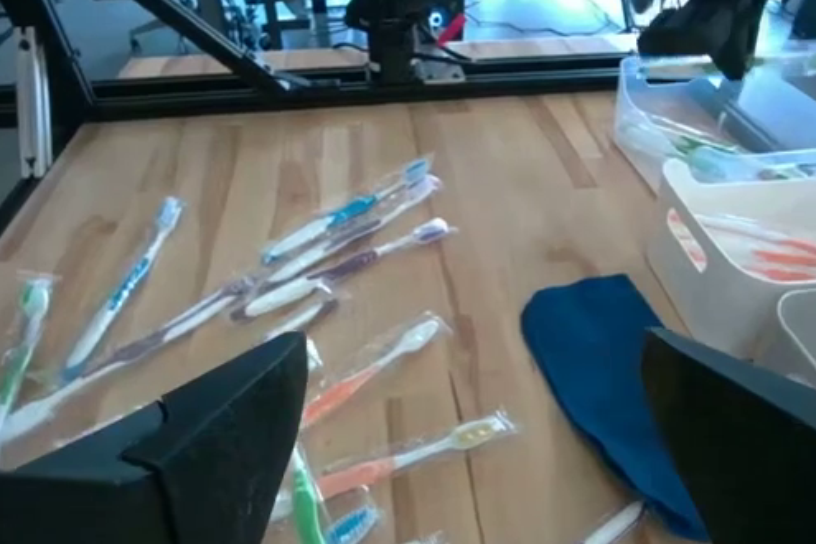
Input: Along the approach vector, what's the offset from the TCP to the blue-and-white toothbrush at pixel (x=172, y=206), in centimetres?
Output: 36.8 centimetres forward.
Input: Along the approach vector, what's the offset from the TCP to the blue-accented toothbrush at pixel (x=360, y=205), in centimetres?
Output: 38.1 centimetres forward.
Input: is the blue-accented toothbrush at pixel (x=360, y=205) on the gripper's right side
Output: no
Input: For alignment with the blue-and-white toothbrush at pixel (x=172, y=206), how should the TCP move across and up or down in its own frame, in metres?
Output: The gripper should go 0.246 metres to the left and 0.063 metres down.
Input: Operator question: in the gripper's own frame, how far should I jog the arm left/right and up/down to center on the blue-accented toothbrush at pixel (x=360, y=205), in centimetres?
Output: The in-plane displacement from the gripper axis to the blue-accented toothbrush at pixel (x=360, y=205) amounts to 8.0 centimetres to the left and 6.5 centimetres down.
